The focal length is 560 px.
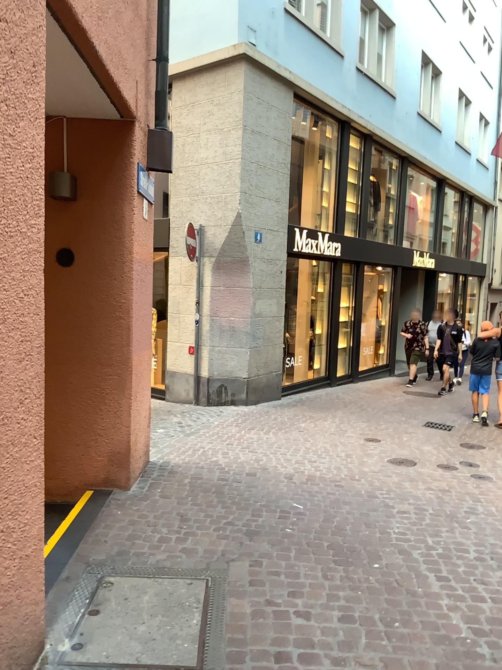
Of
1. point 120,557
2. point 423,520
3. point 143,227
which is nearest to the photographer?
point 120,557

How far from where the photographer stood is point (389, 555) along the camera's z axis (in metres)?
3.31

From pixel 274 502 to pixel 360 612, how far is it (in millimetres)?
1524

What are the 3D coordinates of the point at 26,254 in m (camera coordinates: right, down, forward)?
(-0.76, -0.25, 1.89)

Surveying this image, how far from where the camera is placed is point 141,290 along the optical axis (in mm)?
4562

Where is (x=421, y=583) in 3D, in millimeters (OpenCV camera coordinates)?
(912, 1364, 2971)

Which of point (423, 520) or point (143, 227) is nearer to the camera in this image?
point (423, 520)

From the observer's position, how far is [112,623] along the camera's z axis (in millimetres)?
2469

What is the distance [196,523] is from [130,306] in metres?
1.70

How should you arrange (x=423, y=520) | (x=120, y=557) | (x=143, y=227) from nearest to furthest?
(x=120, y=557) → (x=423, y=520) → (x=143, y=227)

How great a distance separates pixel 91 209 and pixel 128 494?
2105 millimetres

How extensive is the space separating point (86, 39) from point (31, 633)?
266 centimetres

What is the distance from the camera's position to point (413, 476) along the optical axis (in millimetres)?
4938

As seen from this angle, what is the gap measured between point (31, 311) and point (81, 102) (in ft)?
7.13

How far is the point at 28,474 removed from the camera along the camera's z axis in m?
1.94

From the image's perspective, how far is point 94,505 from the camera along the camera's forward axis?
3852 millimetres

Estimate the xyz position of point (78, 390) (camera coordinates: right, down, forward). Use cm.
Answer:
(-128, 46, 414)

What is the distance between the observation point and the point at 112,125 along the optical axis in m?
4.02

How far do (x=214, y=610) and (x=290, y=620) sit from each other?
357 millimetres

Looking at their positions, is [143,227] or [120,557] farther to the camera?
[143,227]

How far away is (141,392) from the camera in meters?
4.74

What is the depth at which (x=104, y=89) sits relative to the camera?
10.7 ft
